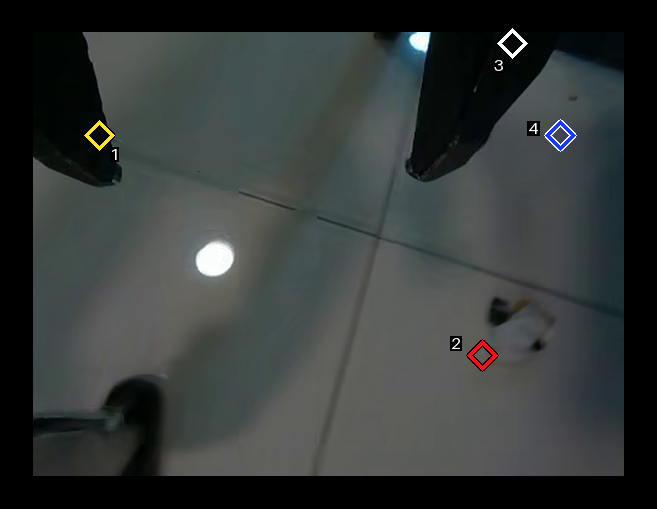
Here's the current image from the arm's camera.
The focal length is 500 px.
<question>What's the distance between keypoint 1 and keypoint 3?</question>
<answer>Straight line: 81 mm.</answer>
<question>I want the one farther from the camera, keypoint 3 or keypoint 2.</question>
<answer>Keypoint 2 is the more distant one.</answer>
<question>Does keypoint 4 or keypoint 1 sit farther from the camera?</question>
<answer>Keypoint 4 is more distant.</answer>
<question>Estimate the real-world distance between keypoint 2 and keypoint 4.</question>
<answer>Roughly 430 mm.</answer>
